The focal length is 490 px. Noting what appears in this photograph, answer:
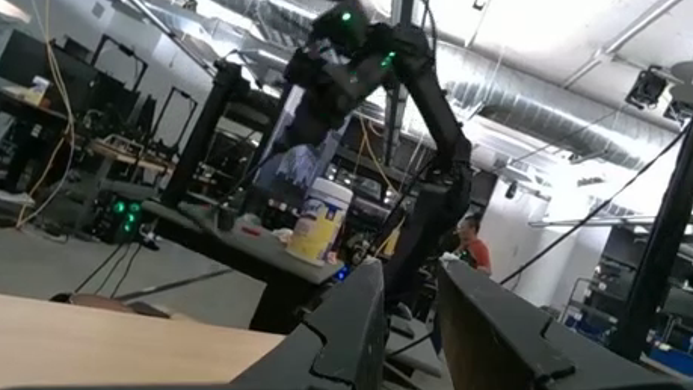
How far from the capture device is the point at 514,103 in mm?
3948

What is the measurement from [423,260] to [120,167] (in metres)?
3.919

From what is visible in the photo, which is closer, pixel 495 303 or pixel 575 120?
pixel 495 303

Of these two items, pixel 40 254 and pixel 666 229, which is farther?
pixel 40 254

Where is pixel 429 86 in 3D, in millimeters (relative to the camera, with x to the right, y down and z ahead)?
(125, -163, 733)

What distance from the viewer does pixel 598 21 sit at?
3.033m

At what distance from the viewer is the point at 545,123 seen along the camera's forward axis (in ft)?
13.026

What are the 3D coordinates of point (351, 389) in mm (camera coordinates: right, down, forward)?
(1, 23, 57)

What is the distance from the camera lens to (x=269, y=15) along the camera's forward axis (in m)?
4.175

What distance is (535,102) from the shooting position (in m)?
3.905

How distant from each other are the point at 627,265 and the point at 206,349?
15.864ft

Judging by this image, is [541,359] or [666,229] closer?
[541,359]

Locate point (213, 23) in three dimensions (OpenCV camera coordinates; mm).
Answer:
(-1242, -1605, 4587)

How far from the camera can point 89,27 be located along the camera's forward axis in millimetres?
4251

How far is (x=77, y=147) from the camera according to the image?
3859 mm

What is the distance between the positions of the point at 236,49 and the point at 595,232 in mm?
3763

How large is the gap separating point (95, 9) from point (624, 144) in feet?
15.118

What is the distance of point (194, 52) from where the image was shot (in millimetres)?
4659

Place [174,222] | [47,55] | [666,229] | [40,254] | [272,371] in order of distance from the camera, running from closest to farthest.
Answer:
[272,371] → [666,229] → [174,222] → [40,254] → [47,55]

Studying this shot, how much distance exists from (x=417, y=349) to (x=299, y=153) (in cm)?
57.8

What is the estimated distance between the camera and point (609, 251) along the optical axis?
4.416 meters

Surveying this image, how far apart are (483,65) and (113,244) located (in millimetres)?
3365

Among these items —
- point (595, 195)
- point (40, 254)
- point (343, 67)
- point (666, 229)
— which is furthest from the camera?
point (595, 195)
